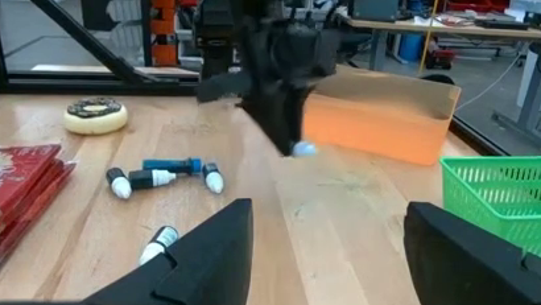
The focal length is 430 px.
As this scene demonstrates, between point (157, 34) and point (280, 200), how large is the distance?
236.4cm

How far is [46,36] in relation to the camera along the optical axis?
12.097 feet

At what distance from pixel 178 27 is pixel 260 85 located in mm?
2243

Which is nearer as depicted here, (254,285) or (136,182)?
(254,285)

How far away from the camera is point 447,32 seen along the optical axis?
2.32 meters

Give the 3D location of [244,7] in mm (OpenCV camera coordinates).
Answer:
(-25, -144, 423)

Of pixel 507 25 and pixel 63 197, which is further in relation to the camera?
pixel 507 25

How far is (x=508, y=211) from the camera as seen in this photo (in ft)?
1.47

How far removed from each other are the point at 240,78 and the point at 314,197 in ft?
0.50

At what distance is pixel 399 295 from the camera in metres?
0.34

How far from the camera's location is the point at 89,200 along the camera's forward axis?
0.44 meters

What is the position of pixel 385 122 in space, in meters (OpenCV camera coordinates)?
(0.149, -0.039, 0.545)

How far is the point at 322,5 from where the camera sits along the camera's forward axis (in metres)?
2.26

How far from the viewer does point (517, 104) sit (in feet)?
11.65

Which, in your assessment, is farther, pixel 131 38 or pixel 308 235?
pixel 131 38

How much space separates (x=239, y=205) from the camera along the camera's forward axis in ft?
0.34

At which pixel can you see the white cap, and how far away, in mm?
(306,149), 490 mm

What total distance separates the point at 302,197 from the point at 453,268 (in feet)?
1.26
